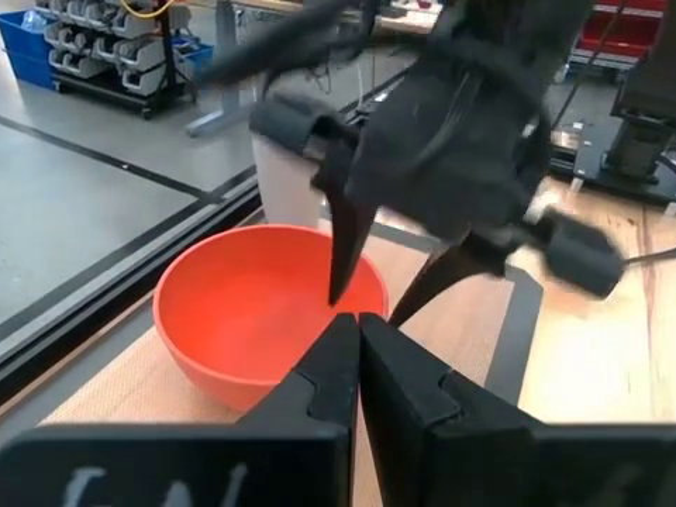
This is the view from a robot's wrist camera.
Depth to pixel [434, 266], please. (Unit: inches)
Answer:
9.0 in
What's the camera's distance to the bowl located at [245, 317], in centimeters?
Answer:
34.8 cm
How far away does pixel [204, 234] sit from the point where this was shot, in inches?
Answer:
17.1 in
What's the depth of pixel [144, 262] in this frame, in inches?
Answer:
15.5 in
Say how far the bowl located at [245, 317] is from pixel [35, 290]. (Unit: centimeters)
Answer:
156.5 cm
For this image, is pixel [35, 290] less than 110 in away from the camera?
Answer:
Yes
